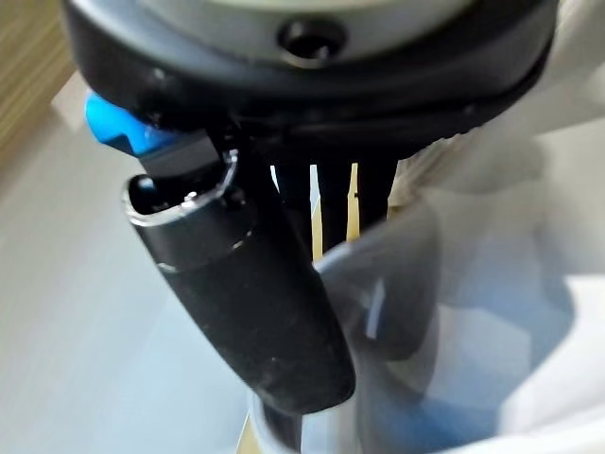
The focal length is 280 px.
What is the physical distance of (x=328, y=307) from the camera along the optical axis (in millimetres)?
72

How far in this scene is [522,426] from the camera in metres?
0.12

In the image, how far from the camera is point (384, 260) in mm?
134

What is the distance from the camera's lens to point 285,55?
1.78 inches

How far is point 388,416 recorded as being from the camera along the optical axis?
13.9cm

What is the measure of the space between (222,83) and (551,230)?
164 millimetres

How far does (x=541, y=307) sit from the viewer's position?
128 mm

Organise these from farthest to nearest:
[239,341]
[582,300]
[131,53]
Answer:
[582,300]
[239,341]
[131,53]

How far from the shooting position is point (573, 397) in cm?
11.5

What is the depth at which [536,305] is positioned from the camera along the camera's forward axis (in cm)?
12.9

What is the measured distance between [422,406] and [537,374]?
0.172 ft

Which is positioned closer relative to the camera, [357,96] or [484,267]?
[357,96]

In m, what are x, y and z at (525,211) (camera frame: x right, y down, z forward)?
(0.115, -0.012, 0.145)

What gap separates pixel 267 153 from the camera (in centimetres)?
6.5

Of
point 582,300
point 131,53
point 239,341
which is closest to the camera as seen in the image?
point 131,53

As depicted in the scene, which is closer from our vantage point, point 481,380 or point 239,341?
point 239,341

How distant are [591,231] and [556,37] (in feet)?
0.30

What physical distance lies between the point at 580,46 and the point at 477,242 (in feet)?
0.33

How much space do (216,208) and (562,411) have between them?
160 millimetres

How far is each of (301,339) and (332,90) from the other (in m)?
0.05

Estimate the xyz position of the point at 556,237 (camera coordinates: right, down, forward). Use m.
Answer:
(0.123, 0.001, 0.135)

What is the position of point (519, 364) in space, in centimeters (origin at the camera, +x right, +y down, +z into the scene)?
(9.8, 5.8, 12.6)
